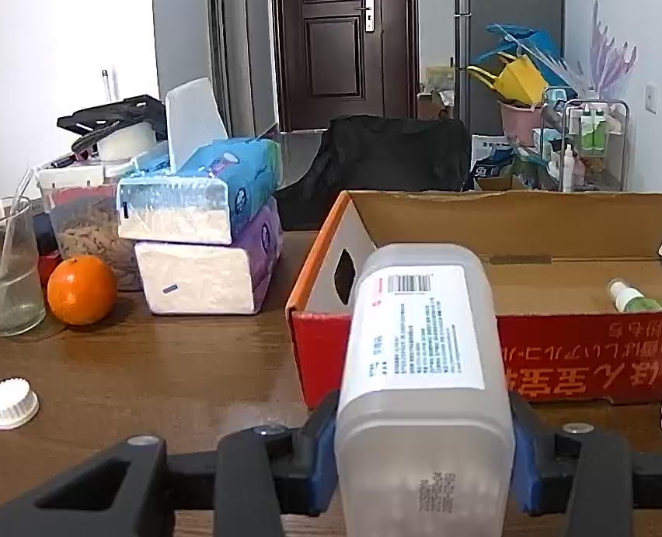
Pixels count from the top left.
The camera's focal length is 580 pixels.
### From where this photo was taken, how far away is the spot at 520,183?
I'd say 238 cm.

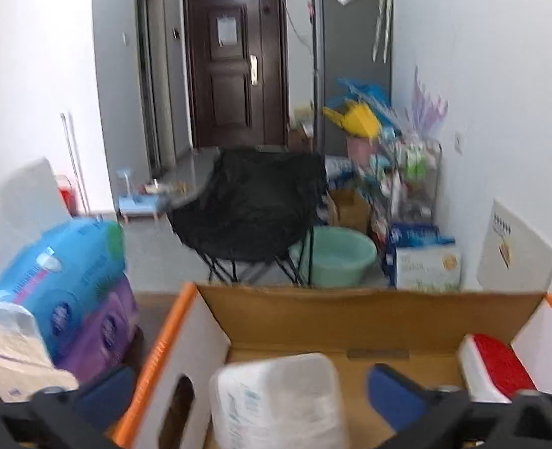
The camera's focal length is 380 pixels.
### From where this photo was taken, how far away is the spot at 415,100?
I'd say 213 cm.

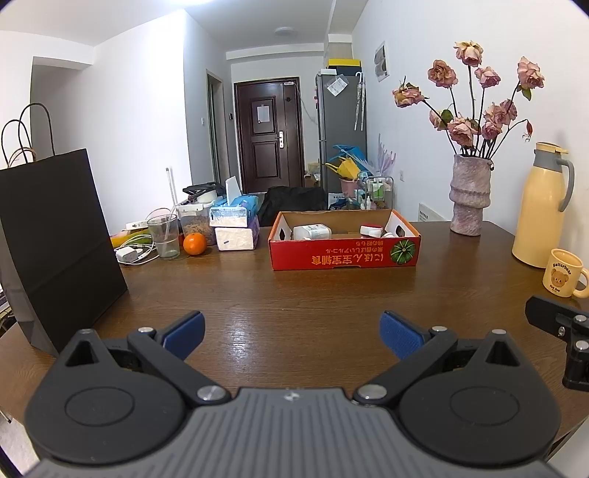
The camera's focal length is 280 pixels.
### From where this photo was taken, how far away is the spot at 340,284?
I'd say 54 cm.

